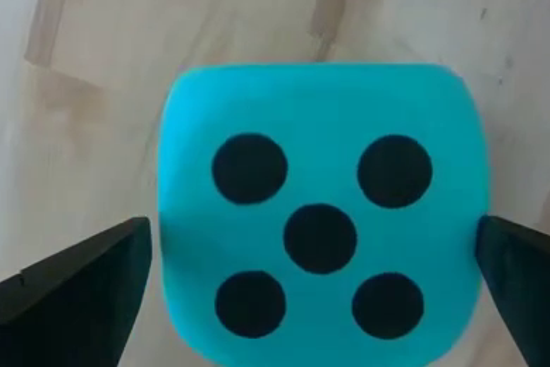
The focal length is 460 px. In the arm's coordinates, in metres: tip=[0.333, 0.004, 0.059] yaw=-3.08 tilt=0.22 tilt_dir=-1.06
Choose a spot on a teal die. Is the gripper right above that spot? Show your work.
Teal die: pixel (320, 242)
Spot straight below the gripper: (316, 233)
Offset right in the picture ~ 0.001 m
Offset up in the picture ~ 0.000 m
Picture right, in the arm's axes = (cos(yaw), sin(yaw)) = (cos(-3.08), sin(-3.08)) = (-0.998, -0.062)
Picture up, in the arm's axes = (-sin(yaw), cos(yaw)) = (0.062, -0.998)
Move = offset right * picture right + offset up * picture up = 0.001 * (-0.998, -0.062) + 0.000 * (0.062, -0.998) = (-0.001, 0.000) m
Goal = tip + move = (0.333, 0.004) + (-0.001, 0.000) = (0.332, 0.004) m
Distance to move = sqrt((-0.001)**2 + 0.000**2) = 0.001 m
Lined up (within 0.02 m)? 0.001 < 0.02, so yes
